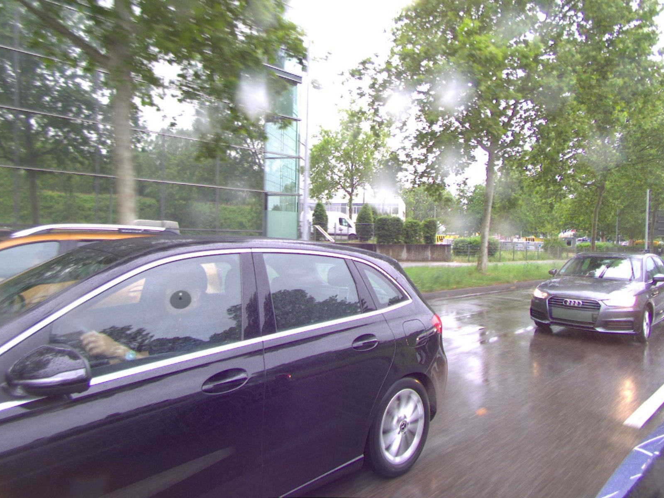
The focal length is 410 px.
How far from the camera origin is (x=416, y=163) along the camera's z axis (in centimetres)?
1918

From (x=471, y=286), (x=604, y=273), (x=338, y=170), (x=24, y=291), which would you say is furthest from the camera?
(x=338, y=170)

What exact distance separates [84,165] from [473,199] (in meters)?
43.4

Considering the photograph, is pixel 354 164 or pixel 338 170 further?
pixel 338 170

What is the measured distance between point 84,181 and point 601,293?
16.6 m

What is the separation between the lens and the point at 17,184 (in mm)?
14032

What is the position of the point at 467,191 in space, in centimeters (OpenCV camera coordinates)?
(1610, -658, 4942)

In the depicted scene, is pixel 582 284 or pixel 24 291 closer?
pixel 24 291

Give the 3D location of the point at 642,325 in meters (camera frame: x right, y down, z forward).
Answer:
(4.74, 1.13, 6.50)

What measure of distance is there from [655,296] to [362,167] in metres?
32.9

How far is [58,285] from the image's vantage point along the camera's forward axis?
258 cm

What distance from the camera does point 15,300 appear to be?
253 cm

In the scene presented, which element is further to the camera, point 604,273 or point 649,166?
point 649,166

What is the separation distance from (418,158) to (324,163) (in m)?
21.1

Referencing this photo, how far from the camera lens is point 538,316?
7531 mm

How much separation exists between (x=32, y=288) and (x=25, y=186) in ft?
48.7

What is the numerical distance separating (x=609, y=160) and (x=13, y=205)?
30.3m

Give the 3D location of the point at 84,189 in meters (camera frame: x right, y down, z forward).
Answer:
(-9.52, -2.19, 15.48)

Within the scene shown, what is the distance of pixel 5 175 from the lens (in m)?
13.8

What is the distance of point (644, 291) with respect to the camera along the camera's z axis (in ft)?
21.9

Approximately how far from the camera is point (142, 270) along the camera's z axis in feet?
5.79

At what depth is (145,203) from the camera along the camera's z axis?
17.1 metres

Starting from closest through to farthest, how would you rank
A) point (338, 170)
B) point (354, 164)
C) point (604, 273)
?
1. point (604, 273)
2. point (354, 164)
3. point (338, 170)
